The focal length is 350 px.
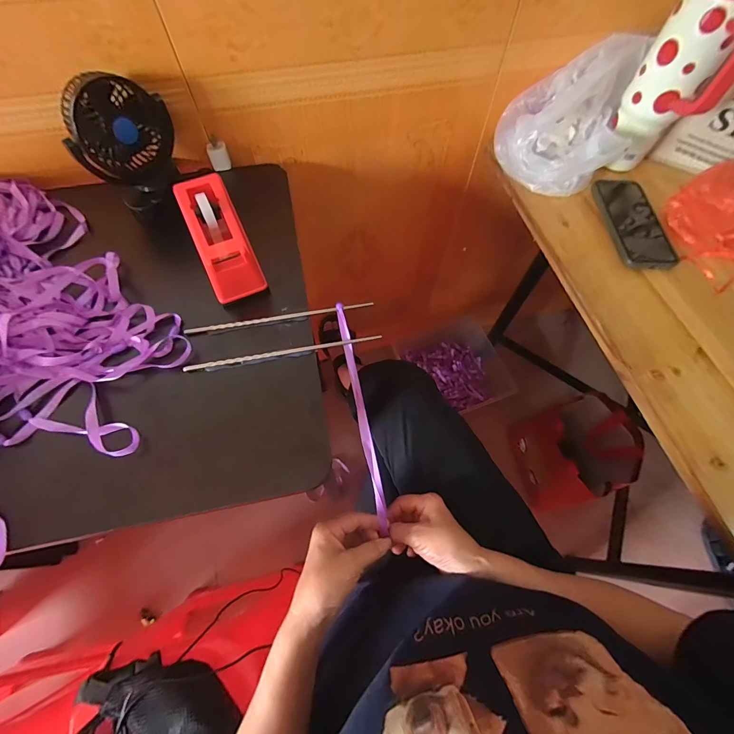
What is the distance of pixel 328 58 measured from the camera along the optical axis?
47.6cm

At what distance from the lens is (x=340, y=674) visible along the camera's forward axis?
13.36 inches

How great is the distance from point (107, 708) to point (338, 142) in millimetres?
882

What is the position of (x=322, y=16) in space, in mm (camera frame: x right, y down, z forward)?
(-56, -440, 437)

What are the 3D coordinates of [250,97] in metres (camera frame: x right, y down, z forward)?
(-0.165, -0.381, 0.491)

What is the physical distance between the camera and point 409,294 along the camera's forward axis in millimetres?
1012

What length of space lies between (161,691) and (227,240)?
0.586 meters

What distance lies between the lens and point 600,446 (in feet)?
2.943

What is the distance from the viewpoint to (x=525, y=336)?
1.343m

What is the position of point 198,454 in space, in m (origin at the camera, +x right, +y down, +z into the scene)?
(-0.173, 0.090, 0.357)

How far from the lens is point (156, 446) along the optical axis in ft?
1.177

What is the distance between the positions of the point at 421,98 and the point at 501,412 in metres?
0.878

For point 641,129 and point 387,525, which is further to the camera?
point 641,129

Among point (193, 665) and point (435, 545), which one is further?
point (193, 665)

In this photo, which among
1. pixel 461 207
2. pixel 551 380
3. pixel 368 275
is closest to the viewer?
pixel 461 207

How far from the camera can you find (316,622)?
333 millimetres

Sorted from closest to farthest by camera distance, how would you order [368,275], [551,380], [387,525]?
[387,525] → [368,275] → [551,380]

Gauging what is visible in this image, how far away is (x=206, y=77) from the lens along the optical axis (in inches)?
18.07

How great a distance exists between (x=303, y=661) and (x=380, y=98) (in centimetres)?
72.3

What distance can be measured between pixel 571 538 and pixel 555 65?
3.533 ft

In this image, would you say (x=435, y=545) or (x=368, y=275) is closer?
(x=435, y=545)

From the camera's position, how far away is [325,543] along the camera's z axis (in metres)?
0.371

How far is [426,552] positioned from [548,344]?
1.105m
